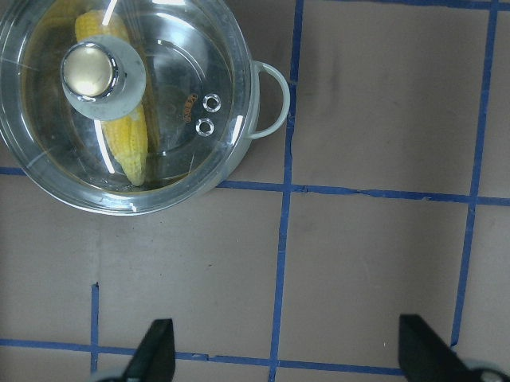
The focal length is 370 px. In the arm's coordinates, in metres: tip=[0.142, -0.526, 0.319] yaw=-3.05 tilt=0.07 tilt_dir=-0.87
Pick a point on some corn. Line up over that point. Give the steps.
Corn: pixel (124, 133)
Going straight down, the gripper lands at: (276, 226)
Error right in the image ≈ -0.156 m
Error up in the image ≈ 0.112 m
Image right, in the arm's axes = (cos(yaw), sin(yaw)) = (cos(-3.05), sin(-3.05)) = (-0.996, -0.091)
Image up, in the arm's axes = (-sin(yaw), cos(yaw)) = (0.091, -0.996)
Move = error right × image right + error up × image up = -0.156 × (-0.996, -0.091) + 0.112 × (0.091, -0.996) = (0.166, -0.097) m
Goal = tip + move = (0.142, -0.526) + (0.166, -0.097) = (0.308, -0.623) m
Distance to move = √(0.166² + (-0.097)²) = 0.192 m
Lined up already (within 0.02 m)? 0.192 ≥ 0.02, so no
